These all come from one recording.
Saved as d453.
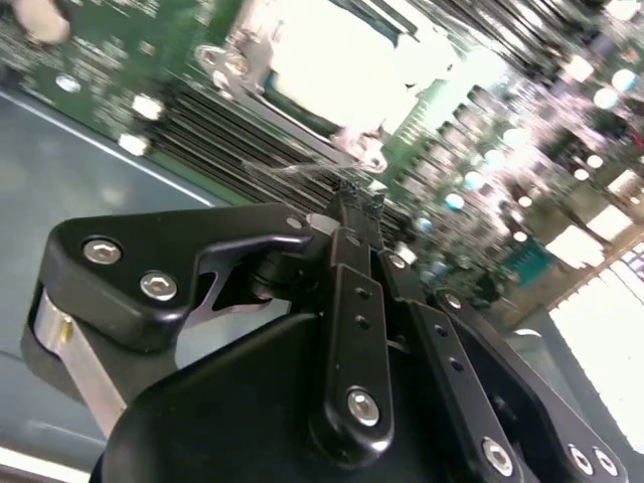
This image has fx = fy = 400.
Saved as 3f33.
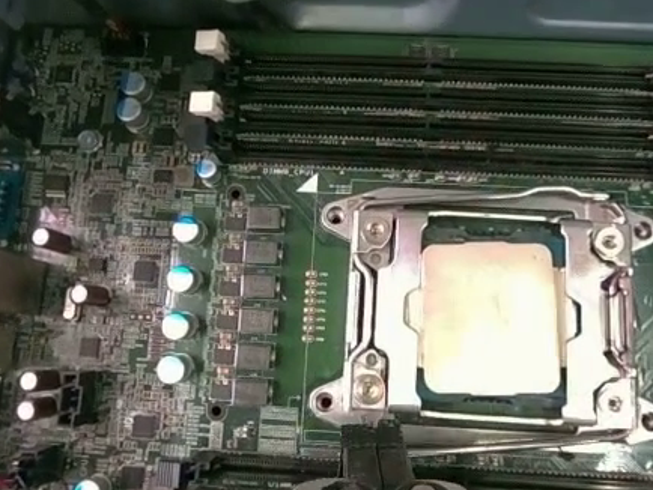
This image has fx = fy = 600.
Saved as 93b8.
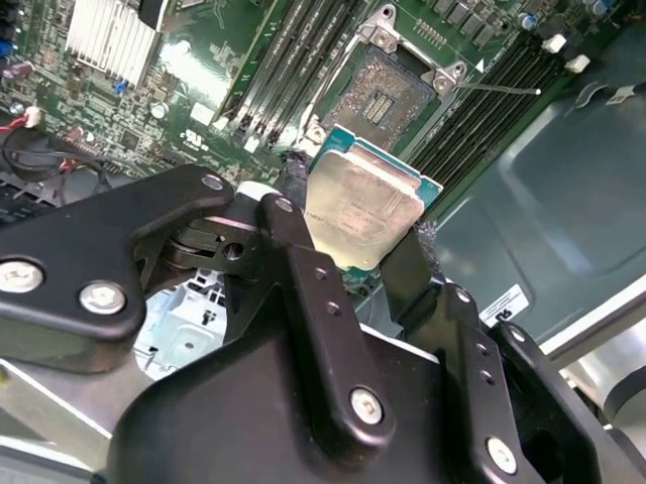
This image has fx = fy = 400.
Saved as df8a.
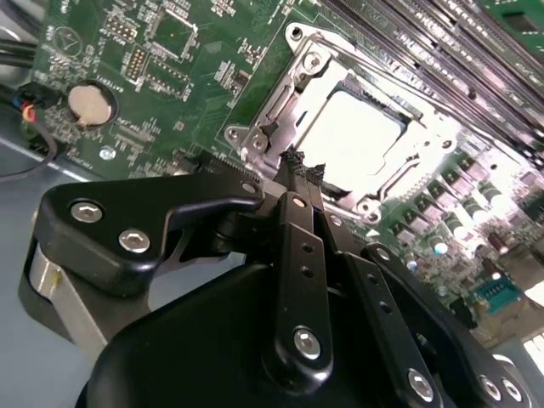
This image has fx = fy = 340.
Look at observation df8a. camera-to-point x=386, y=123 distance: 159 millimetres
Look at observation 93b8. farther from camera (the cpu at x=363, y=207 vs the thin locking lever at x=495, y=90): the thin locking lever
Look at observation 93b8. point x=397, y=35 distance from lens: 233 millimetres
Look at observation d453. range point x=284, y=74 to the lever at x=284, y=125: 25 millimetres
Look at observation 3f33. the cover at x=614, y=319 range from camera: 171 millimetres
